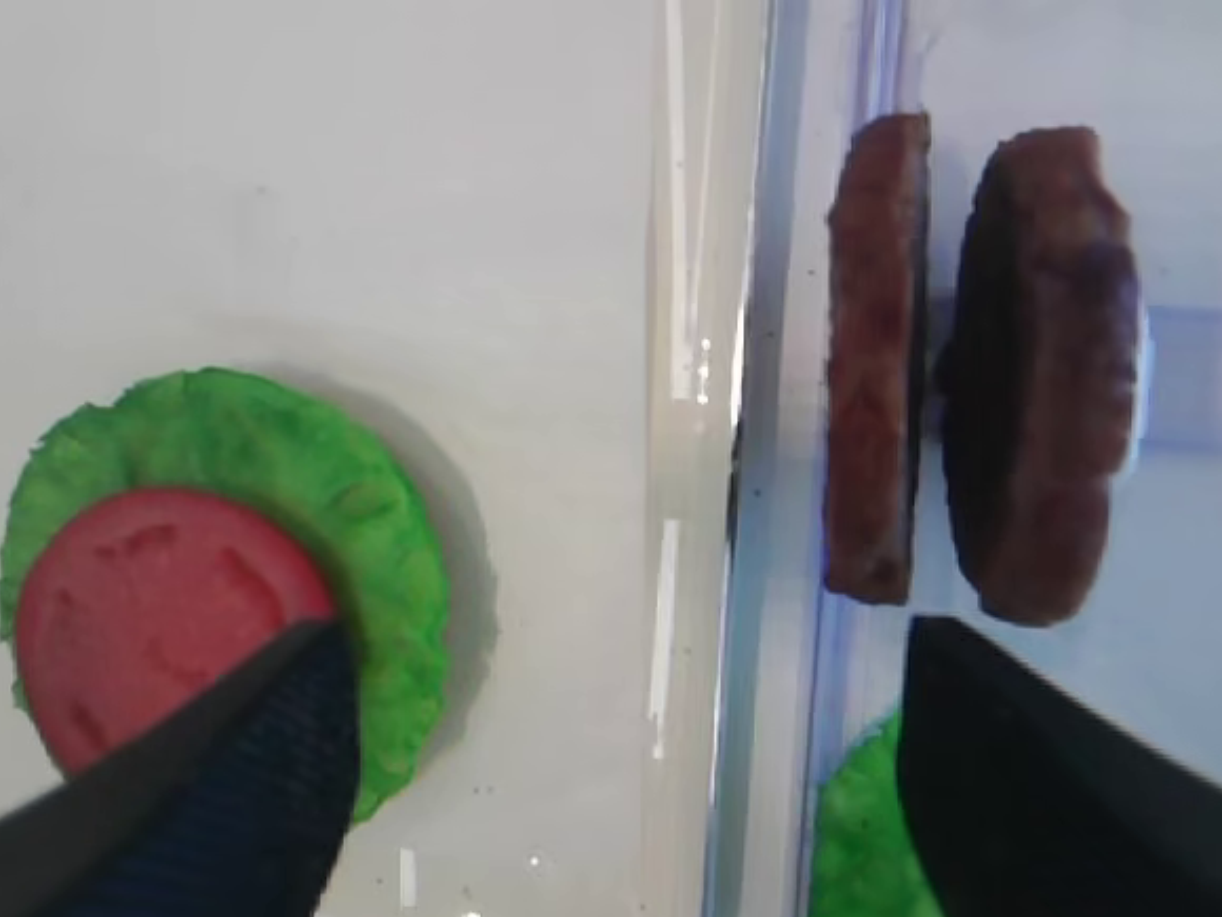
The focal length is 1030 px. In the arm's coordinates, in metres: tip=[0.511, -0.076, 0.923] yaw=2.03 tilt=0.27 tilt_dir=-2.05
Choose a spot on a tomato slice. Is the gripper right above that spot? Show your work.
Tomato slice: at (163, 589)
Going straight down, the gripper lands at: (713, 488)
Error right in the picture ≈ -0.130 m
Error up in the picture ≈ -0.023 m
Picture right, in the arm's axes = (cos(yaw), sin(yaw)) = (cos(2.03), sin(2.03)) = (-0.443, 0.896)
Picture up, in the arm's axes = (-sin(yaw), cos(yaw)) = (-0.896, -0.443)
Move = error right * picture right + error up * picture up = -0.130 * (-0.443, 0.896) + (-0.023) * (-0.896, -0.443) = (0.078, -0.106) m
Target = tip + move = (0.511, -0.076) + (0.078, -0.106) = (0.589, -0.182) m
Length of the move = sqrt(0.078^2 + (-0.106)^2) = 0.132 m
Lined up (within 0.02 m)? 0.132 >= 0.02, so no
